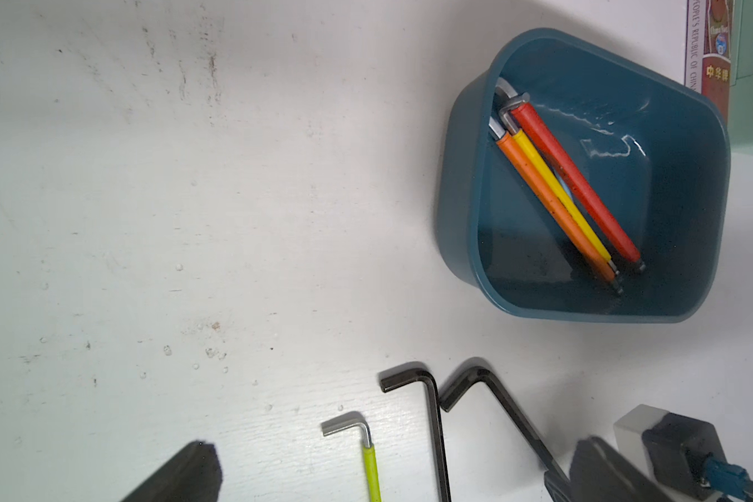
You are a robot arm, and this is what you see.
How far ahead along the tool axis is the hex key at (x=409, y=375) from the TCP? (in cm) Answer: around 14.1 centimetres
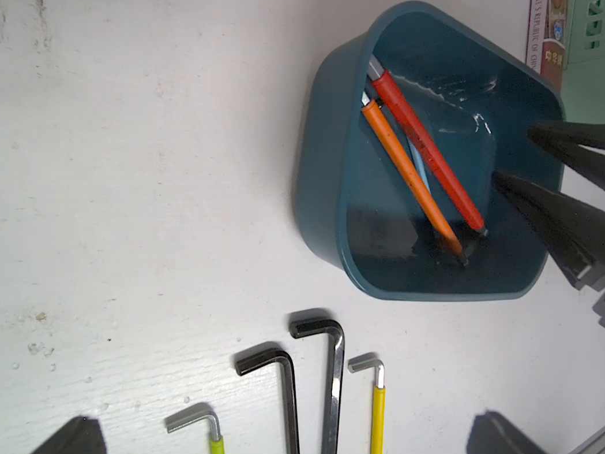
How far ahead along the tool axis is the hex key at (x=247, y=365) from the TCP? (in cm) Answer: around 12.4 centimetres
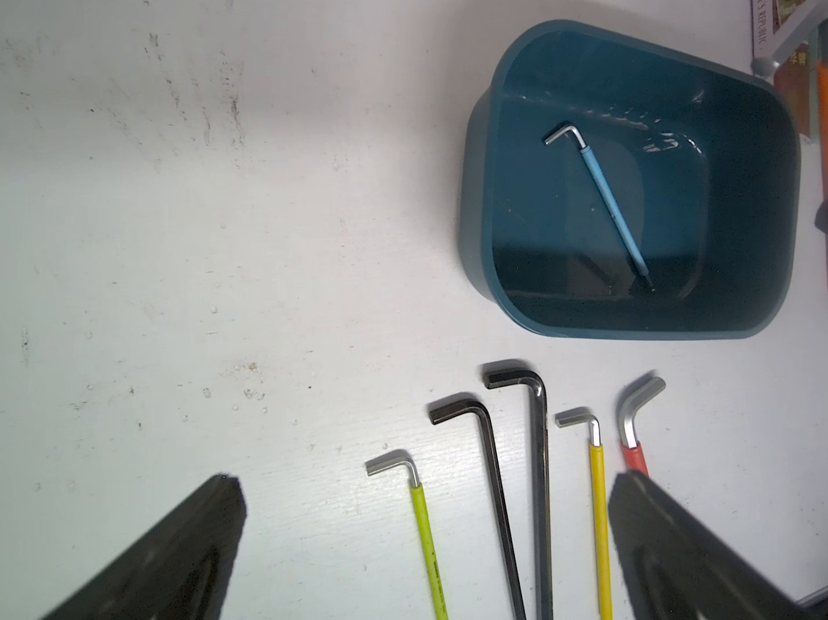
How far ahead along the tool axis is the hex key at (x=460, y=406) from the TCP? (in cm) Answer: around 13.6 centimetres
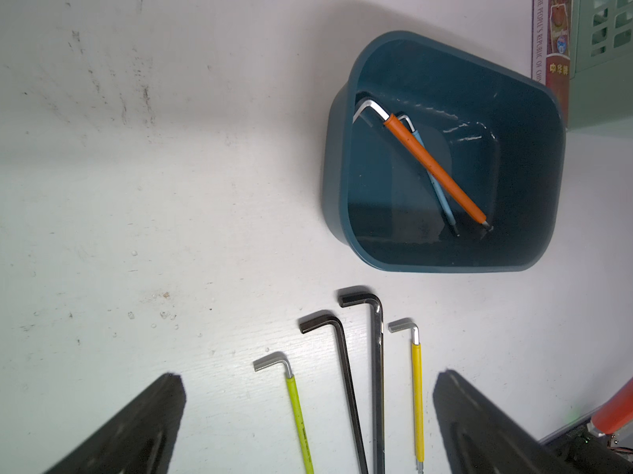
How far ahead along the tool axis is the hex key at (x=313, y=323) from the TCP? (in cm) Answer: around 12.6 centimetres
